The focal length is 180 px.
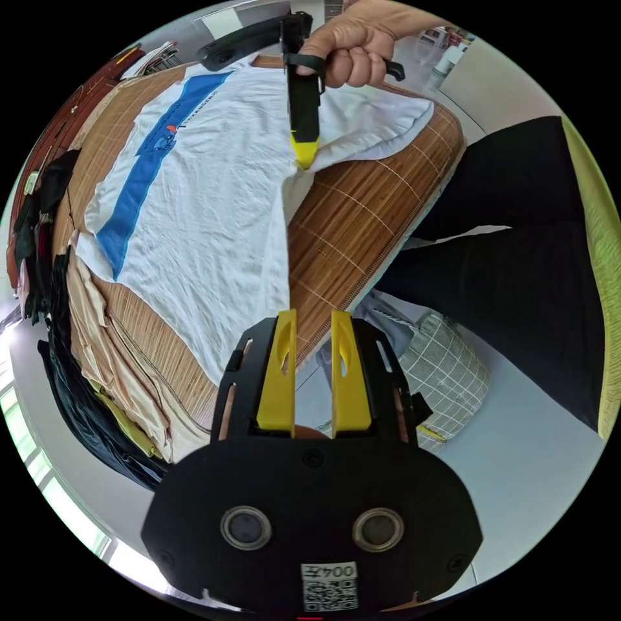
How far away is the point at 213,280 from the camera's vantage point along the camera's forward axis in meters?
0.251

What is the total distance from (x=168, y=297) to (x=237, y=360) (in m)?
0.302

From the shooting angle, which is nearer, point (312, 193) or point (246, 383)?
point (246, 383)

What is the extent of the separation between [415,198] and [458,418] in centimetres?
63.1

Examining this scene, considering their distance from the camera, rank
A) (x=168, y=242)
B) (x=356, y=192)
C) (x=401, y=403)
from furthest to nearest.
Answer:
(x=168, y=242) → (x=356, y=192) → (x=401, y=403)

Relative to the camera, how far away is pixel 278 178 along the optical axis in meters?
0.217

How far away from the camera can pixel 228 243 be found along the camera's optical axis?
0.792 feet

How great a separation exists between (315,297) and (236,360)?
6.12 inches

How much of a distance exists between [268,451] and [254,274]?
226 millimetres

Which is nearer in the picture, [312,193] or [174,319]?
[312,193]

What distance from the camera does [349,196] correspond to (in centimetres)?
20.3

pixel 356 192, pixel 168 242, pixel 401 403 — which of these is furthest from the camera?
pixel 168 242

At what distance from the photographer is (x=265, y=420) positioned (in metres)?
0.061

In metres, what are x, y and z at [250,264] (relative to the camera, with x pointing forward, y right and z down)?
(0.239, -0.088, -0.073)

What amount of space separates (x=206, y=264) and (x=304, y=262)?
0.160 m

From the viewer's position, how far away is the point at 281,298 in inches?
8.67

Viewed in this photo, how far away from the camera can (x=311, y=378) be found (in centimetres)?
106.3

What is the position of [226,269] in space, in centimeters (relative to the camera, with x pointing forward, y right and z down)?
(24.6, -12.9, -7.0)

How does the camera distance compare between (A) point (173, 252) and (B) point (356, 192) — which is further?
(A) point (173, 252)

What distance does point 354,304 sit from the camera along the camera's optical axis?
0.233 metres

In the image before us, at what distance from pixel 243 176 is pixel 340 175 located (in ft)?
0.492

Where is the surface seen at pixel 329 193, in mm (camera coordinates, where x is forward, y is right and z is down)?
(205, 21, -161)

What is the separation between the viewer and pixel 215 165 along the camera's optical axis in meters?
0.222
